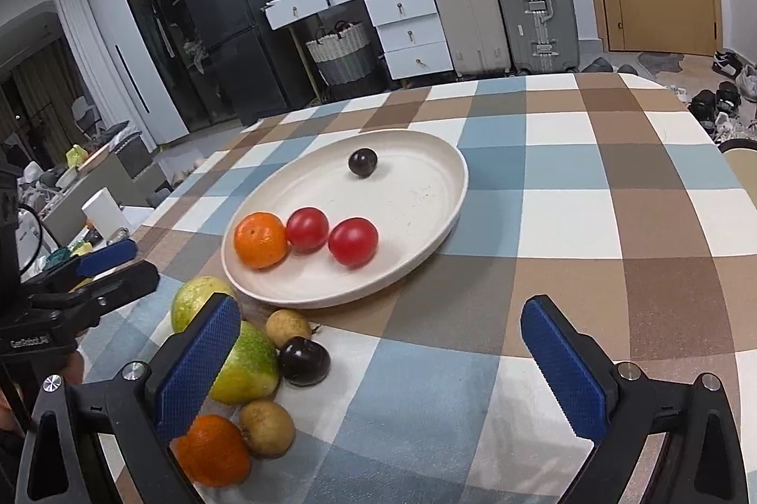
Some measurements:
[request] I'd like to know the distance between the orange at (261, 243) and the red tomato at (354, 238).
[reply] About 2.9 inches.
[request] Would the red tomato at (354, 238) make it through a 2 inches-wide passage?
[reply] Yep.
[request] Is the green fruit at (249, 373) nearer to the camera than the orange at (261, 243), or the other way round?
[reply] That would be the green fruit.
